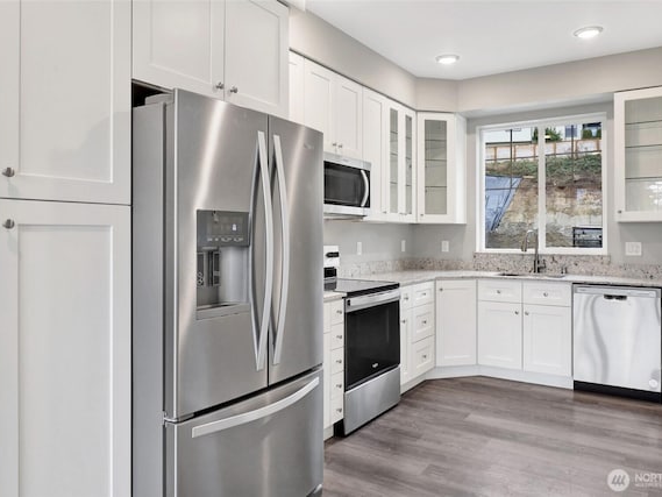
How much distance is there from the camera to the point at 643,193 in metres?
4.03

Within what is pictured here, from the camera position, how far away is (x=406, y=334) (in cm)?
394

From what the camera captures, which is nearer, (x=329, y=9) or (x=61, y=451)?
(x=61, y=451)

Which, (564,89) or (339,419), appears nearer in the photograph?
(339,419)

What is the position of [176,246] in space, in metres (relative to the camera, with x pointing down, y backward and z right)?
(-0.01, -1.75, -0.53)

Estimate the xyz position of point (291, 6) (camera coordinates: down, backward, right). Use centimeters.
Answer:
(-144, -303, -23)

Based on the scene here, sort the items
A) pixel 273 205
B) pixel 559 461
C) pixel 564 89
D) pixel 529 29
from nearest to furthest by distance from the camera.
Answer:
pixel 273 205
pixel 559 461
pixel 529 29
pixel 564 89

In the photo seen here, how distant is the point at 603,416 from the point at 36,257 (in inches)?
141

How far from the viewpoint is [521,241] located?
16.3ft

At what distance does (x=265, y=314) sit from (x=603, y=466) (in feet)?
6.84

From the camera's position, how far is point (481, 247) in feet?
16.9

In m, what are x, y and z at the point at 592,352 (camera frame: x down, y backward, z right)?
(0.82, -3.98, 2.07)

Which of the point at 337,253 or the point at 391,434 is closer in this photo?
the point at 391,434

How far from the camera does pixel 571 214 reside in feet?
15.6

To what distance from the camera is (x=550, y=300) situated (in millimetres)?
4176

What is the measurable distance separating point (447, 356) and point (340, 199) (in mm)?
1944

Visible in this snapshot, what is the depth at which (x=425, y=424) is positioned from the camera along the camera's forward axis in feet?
11.1

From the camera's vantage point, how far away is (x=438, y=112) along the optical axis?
15.7 feet

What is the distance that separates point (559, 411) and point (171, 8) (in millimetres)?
3480

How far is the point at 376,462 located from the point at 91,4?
252 centimetres

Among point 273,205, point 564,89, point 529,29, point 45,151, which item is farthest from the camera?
point 564,89

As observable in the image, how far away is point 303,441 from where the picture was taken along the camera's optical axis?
2.29m

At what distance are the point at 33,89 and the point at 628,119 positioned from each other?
166 inches
